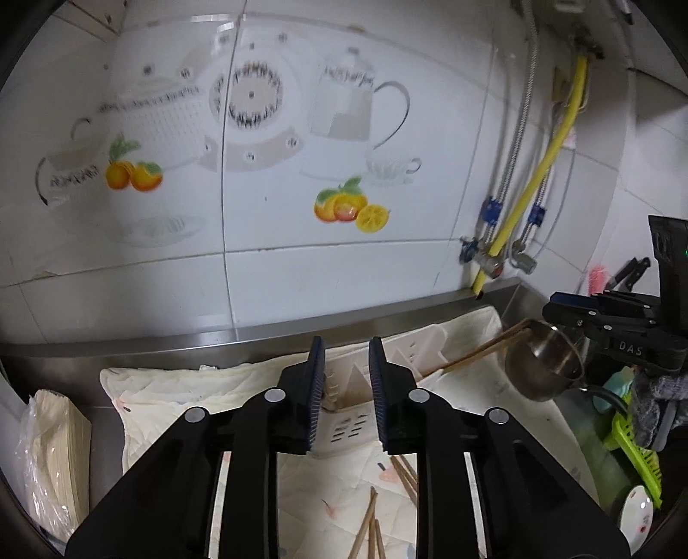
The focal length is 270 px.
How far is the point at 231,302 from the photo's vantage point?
0.30m

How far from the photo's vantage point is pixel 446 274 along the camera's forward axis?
0.45 meters

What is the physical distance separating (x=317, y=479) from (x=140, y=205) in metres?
0.37

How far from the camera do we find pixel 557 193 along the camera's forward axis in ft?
1.48

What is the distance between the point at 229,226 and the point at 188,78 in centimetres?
16.0

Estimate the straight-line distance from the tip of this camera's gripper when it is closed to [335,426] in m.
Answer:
0.16

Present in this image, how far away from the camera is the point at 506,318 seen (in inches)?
24.03

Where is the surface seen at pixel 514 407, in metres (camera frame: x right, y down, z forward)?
(0.313, 0.242, 0.380)

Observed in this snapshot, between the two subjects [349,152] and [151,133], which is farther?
[349,152]

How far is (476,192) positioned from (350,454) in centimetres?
43.1

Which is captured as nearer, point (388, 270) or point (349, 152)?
point (349, 152)

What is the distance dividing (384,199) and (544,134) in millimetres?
407

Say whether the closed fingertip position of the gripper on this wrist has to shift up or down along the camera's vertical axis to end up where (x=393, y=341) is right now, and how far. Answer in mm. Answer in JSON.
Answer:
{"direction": "down", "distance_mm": 43}

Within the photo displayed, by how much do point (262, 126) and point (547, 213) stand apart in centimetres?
62.5

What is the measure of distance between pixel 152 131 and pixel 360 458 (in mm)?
445

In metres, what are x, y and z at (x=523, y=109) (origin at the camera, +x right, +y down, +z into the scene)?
(0.254, -0.242, 0.257)

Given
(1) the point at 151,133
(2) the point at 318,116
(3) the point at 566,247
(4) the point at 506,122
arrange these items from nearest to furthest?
(1) the point at 151,133
(2) the point at 318,116
(4) the point at 506,122
(3) the point at 566,247

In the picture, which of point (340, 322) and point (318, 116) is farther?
point (340, 322)

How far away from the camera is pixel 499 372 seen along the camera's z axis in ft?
1.50

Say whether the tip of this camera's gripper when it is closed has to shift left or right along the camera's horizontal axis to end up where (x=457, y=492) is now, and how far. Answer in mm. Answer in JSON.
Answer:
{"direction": "right", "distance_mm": 26}

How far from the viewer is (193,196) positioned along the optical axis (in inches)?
8.62

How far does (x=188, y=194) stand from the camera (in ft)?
0.70

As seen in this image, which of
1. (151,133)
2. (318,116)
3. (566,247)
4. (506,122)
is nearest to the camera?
(151,133)

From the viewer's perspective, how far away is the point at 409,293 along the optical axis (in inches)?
17.03

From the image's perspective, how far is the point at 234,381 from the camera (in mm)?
303

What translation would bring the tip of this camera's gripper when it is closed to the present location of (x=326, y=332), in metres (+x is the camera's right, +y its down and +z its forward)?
(-0.027, 0.041, 0.231)

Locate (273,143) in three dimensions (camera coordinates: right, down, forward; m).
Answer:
(-0.070, -0.129, 0.226)
